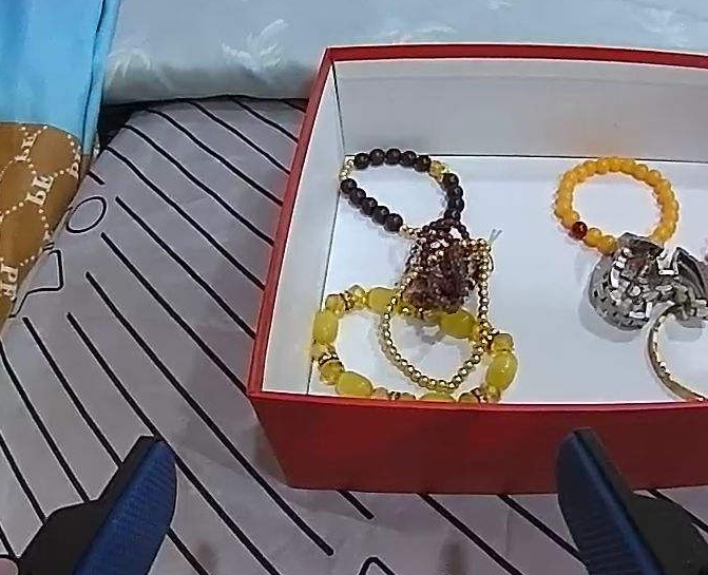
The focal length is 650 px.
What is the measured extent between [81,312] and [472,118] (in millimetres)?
205

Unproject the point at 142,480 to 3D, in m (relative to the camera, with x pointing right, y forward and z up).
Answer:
(-0.033, 0.096, -0.031)

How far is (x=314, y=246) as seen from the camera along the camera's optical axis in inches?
10.25

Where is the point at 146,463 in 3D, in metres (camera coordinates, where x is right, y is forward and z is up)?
(-0.034, 0.099, -0.029)

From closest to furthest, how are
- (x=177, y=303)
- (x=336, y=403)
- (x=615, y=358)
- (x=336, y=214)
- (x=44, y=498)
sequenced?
(x=336, y=403), (x=44, y=498), (x=615, y=358), (x=177, y=303), (x=336, y=214)

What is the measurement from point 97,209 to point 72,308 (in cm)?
6.6

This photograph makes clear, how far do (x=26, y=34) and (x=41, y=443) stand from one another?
0.856 ft

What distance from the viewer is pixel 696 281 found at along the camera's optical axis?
246 mm

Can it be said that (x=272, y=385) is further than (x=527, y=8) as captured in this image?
No

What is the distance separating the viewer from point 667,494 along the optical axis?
0.660 ft

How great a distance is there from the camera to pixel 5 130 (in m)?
0.34

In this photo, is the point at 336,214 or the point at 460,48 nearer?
the point at 460,48

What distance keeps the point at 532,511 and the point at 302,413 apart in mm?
91

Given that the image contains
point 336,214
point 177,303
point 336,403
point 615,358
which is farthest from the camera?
point 336,214

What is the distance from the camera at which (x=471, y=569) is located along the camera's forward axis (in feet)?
0.64

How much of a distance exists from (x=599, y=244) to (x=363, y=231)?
107 mm

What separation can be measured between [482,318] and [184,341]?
0.12 metres

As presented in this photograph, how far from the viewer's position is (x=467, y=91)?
11.51 inches

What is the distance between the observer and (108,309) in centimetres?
27.6

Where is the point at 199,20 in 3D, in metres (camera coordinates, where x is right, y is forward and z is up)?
(-0.095, 0.368, 0.164)

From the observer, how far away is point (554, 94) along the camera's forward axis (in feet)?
0.94

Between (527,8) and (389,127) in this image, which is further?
(527,8)

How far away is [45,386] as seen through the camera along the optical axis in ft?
0.82
